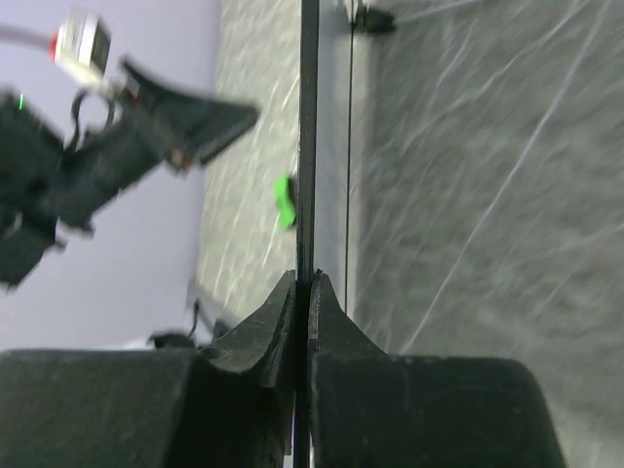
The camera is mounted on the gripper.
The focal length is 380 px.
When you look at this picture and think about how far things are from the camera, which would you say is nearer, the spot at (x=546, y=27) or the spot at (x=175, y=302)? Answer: The spot at (x=546, y=27).
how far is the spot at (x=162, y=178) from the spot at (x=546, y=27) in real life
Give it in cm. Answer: 73 cm.
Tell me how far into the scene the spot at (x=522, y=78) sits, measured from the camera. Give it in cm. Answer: 29 cm.
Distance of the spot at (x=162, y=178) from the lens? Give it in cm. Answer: 81 cm.
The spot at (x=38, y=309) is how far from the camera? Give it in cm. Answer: 73 cm.
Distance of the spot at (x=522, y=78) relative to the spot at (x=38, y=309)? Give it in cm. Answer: 87 cm.
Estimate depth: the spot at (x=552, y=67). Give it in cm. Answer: 27 cm.
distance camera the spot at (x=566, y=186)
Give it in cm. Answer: 26 cm.
